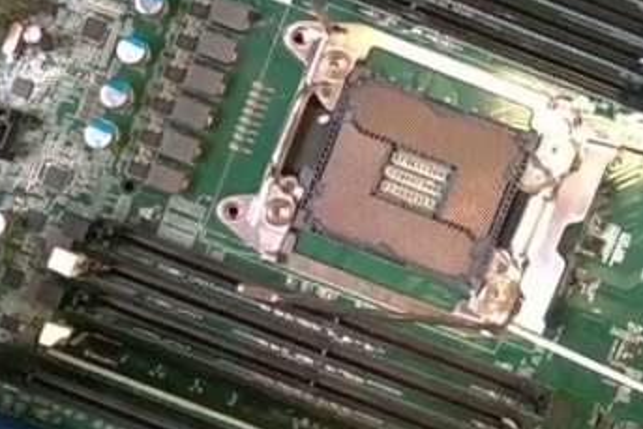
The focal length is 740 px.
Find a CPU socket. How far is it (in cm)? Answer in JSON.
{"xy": [403, 184], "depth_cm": 22.3}
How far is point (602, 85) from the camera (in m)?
0.216
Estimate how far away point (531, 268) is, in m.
0.214
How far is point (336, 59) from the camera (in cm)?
21.6
